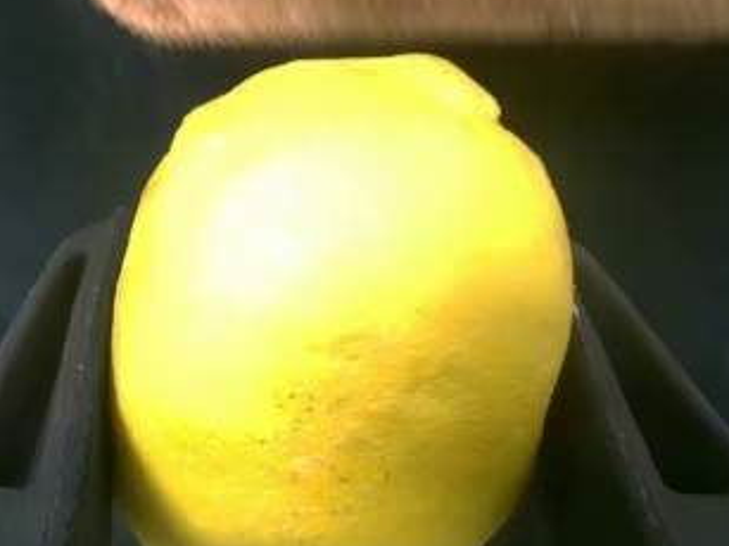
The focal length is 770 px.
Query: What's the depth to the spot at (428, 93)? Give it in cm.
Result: 10.2
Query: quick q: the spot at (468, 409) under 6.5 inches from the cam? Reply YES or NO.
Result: YES.
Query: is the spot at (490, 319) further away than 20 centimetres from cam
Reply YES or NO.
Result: NO.
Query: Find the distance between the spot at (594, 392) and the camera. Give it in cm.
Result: 10.3
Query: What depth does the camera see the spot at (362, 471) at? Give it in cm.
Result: 9.1
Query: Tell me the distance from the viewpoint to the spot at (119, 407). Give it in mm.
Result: 96
